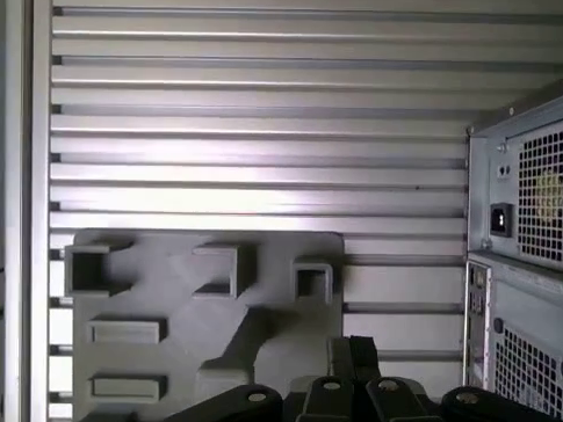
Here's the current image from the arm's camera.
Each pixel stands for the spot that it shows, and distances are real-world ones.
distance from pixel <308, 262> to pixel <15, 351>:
26 cm
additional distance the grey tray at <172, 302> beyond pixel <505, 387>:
9 cm
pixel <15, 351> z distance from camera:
39 cm
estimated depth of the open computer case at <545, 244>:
26 cm
